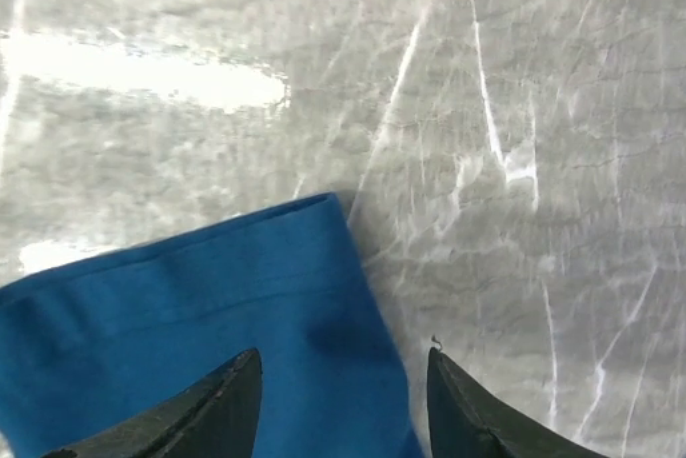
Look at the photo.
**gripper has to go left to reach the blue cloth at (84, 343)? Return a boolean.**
true

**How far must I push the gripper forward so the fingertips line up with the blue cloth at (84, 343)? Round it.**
~1 in

